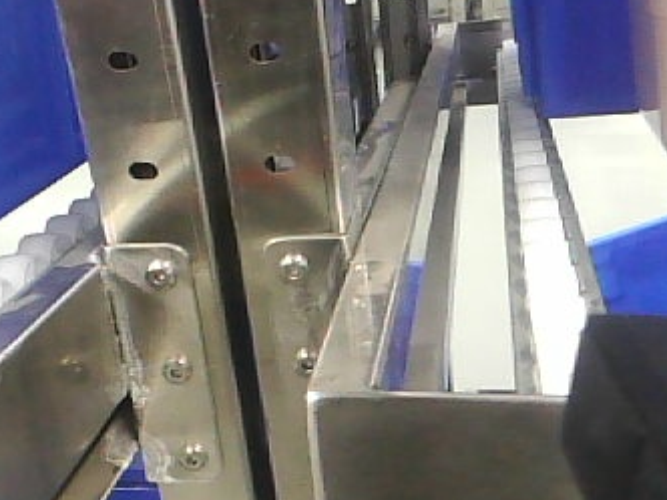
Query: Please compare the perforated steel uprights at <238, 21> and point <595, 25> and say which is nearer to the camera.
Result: perforated steel uprights at <238, 21>
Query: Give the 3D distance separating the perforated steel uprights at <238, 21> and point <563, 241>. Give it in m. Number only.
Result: 0.19
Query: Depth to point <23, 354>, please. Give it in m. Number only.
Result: 0.37
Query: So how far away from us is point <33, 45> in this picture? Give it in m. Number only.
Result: 0.59
